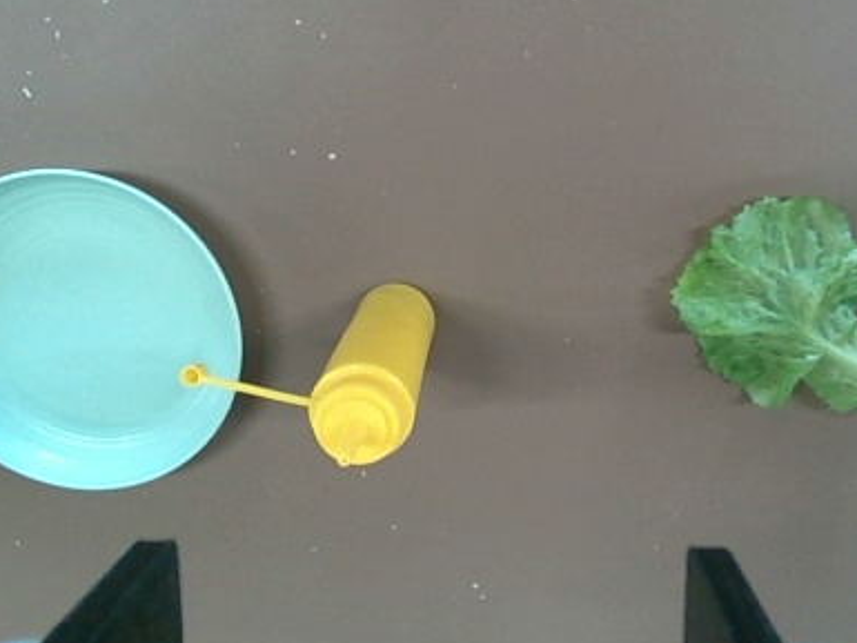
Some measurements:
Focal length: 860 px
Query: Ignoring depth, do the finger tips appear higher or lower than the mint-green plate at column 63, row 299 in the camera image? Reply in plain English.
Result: In the camera image, the finger tips appear lower than the mint-green plate at column 63, row 299.
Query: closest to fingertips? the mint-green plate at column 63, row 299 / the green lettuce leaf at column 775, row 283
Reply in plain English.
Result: Given the mint-green plate at column 63, row 299 and the green lettuce leaf at column 775, row 283, the closer one to the gripper is the green lettuce leaf.
